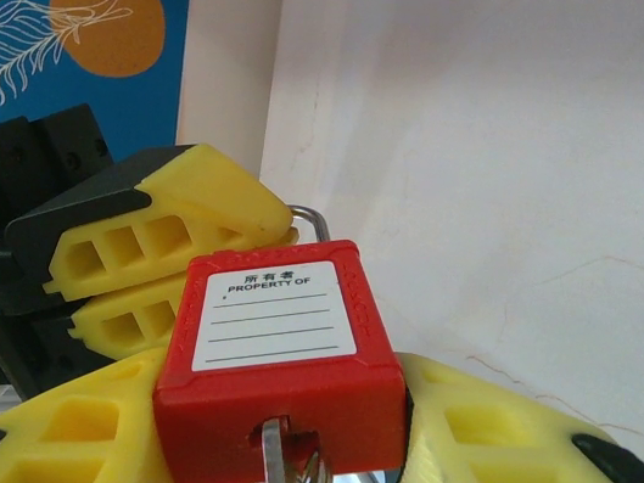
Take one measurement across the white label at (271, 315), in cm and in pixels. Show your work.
Actual size ≈ 2.6 cm
Opposite edges: (199, 323), (345, 307)
Apparent size = √((345 - 199)² + (323 - 307)²) = 147 px
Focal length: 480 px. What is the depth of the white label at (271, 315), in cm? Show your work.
Distance from the camera = focal length × actual size / apparent size = 480 × 2.6 / 147 = 8.5 cm
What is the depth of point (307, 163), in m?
0.540
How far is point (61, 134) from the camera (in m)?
0.161
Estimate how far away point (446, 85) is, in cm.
30.4
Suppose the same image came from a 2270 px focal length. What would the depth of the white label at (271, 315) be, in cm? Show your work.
Distance from the camera = focal length × actual size / apparent size = 2270 × 2.6 / 147 = 40.1 cm
